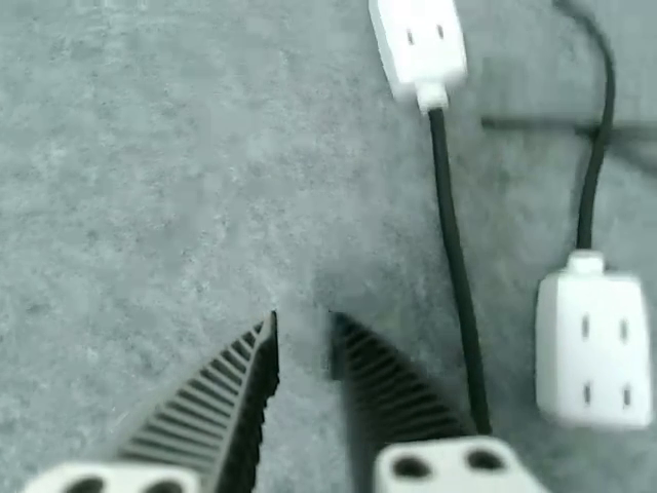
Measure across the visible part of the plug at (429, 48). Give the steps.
True size ~ 2.5 cm
Edges: (382, 60), (463, 40)
Size in the image = sqrt((463 - 382)**2 + (60 - 40)**2) = 83 px
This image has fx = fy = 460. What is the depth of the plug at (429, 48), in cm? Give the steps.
Distance = focal length * true size / size in the image = 460 * 2.5 / 83 = 13.9 cm
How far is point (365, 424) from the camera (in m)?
0.083
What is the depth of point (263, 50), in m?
0.152
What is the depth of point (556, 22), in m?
0.150
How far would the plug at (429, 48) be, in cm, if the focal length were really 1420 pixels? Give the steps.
Distance = focal length * true size / size in the image = 1420 * 2.5 / 83 = 42.8 cm
